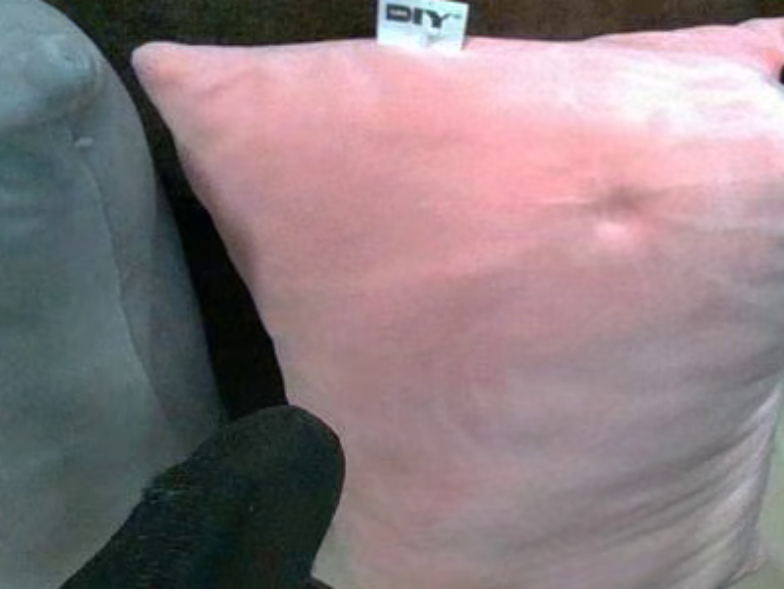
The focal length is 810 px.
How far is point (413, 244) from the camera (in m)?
0.28
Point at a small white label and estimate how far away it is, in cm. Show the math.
Pixel: (419, 18)
Edges: (377, 15), (464, 29)
Size in pixels = √((464 - 377)² + (29 - 15)²) = 88 px
Real size ≈ 3.1 cm
Depth = focal length × real size / size in pixels = 810 × 3.1 / 88 = 28.5 cm
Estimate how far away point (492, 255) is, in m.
0.28
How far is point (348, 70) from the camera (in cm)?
27.0
